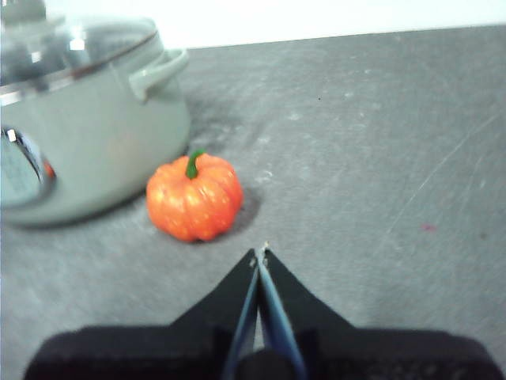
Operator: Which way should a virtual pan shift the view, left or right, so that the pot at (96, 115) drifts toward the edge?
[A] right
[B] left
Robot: A
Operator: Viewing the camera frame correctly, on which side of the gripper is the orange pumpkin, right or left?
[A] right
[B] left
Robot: B
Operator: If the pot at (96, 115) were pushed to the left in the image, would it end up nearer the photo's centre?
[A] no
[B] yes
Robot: A
